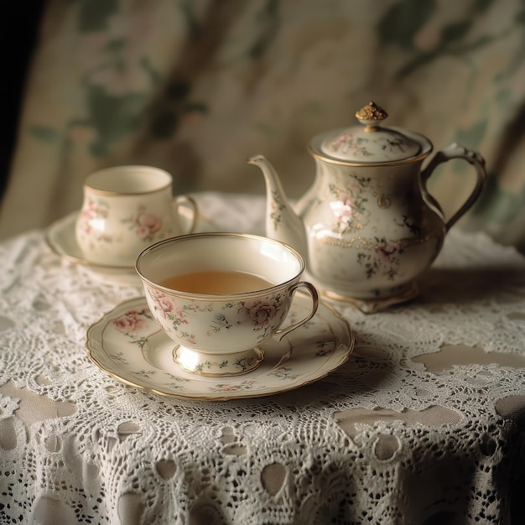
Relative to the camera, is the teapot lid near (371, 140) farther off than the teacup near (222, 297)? Yep.
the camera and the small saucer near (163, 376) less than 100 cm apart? Yep.
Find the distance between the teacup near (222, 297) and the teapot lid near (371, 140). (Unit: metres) 0.172 m.
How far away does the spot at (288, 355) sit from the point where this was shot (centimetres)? 71.1 cm.
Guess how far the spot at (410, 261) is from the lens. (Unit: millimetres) 779 mm.
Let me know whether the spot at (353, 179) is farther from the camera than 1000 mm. Nope.
